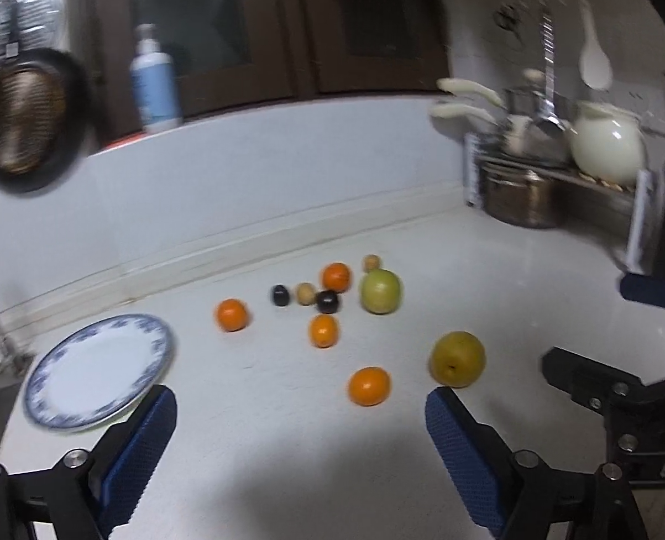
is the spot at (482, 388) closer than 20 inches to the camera yes
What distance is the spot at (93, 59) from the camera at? 14.9 inches
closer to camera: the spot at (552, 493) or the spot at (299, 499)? the spot at (552, 493)
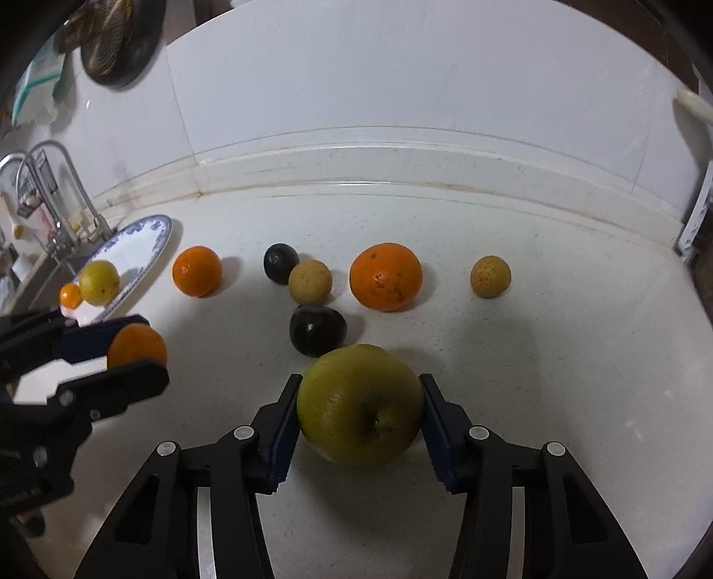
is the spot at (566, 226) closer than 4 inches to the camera no
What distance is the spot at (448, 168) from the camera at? 9.8 inches
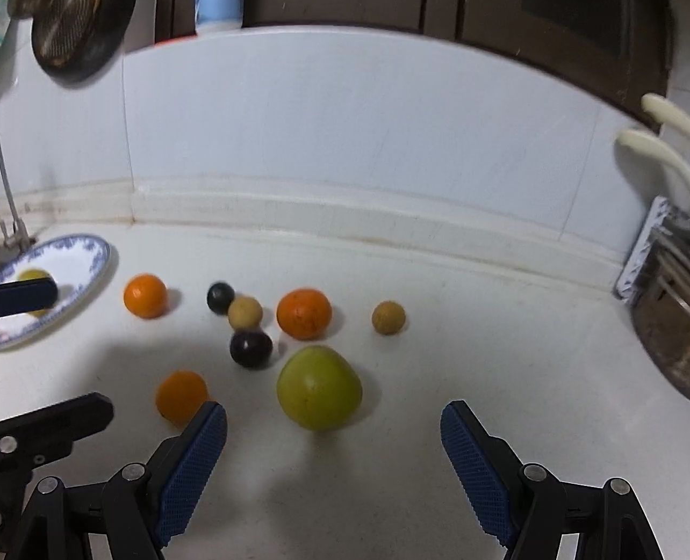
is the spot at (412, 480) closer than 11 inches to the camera yes
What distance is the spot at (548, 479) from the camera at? 2.5 inches
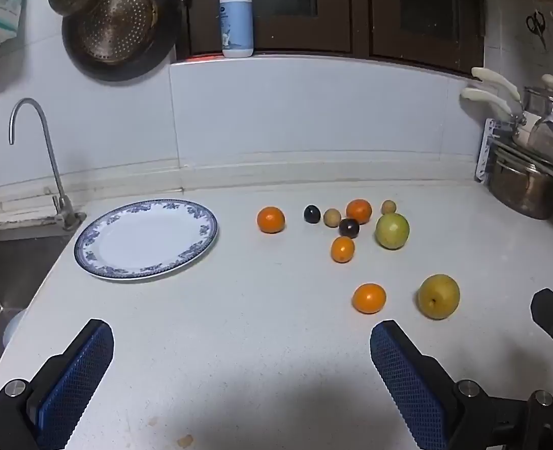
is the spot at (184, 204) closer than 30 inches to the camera yes
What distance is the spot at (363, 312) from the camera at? 12.6 inches
